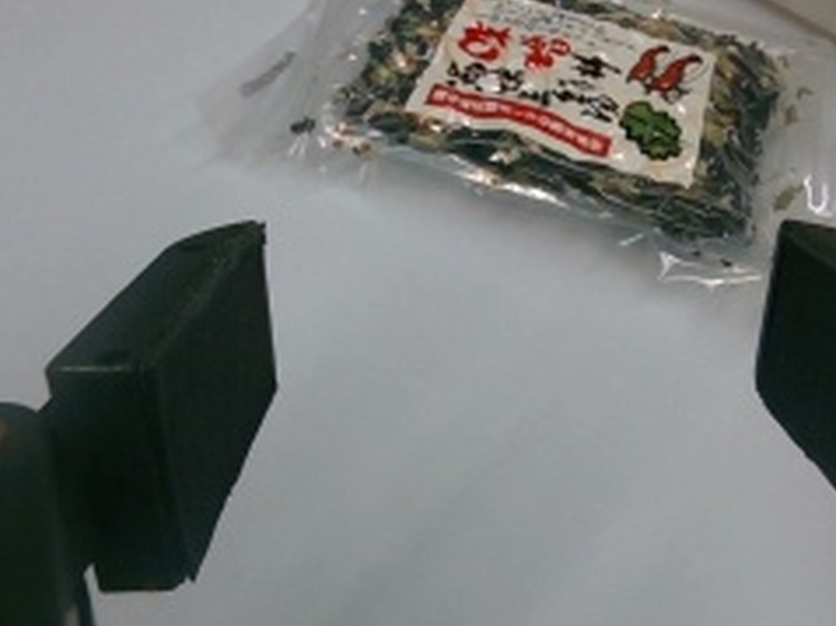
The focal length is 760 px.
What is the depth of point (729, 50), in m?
0.357
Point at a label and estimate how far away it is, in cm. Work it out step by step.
Pixel: (540, 71)
Edges: (437, 47), (700, 120)
Span in pixels = sqrt((700 - 437)**2 + (120 - 47)**2) = 273 px
True span ~ 11.8 cm
Distance = focal length * true span / span in pixels = 760 * 11.8 / 273 = 32.8 cm
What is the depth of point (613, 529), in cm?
23.0
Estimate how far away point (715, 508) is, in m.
0.237
